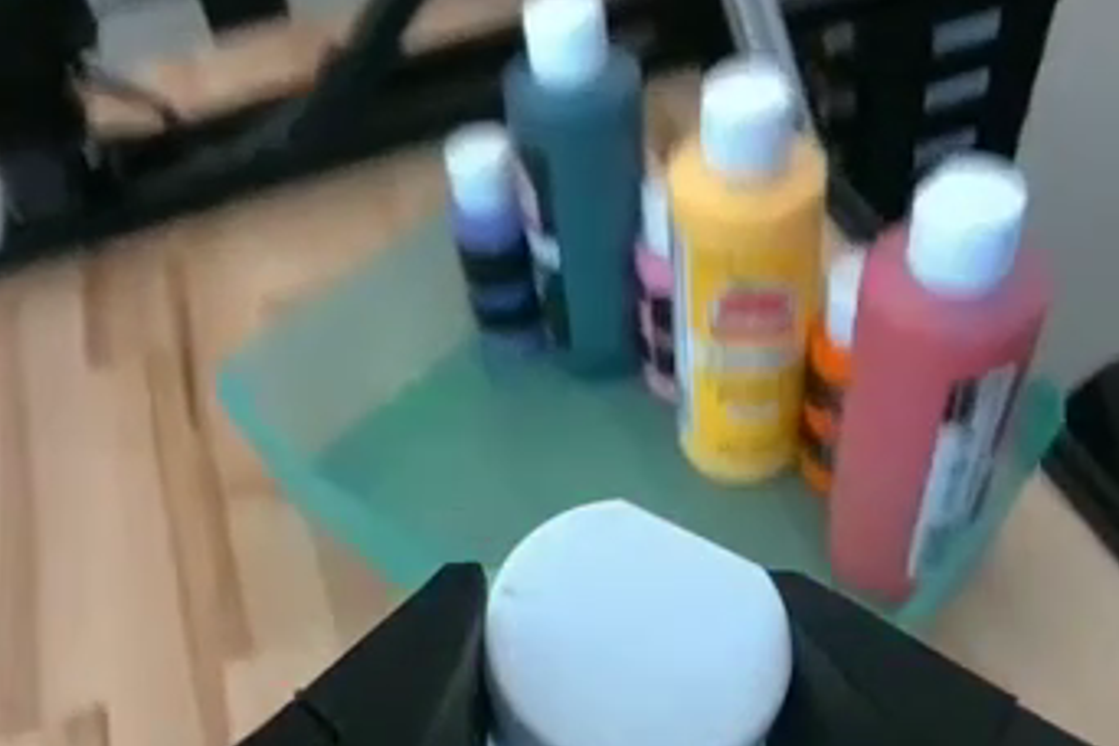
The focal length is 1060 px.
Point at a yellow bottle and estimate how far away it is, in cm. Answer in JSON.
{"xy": [747, 168], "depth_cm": 31.3}
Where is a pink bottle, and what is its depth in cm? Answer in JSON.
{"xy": [957, 289], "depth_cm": 27.4}
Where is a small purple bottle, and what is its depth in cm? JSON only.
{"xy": [476, 152], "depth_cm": 40.6}
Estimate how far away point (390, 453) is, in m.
0.45
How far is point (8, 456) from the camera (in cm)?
47.8
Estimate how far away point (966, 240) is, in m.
0.26
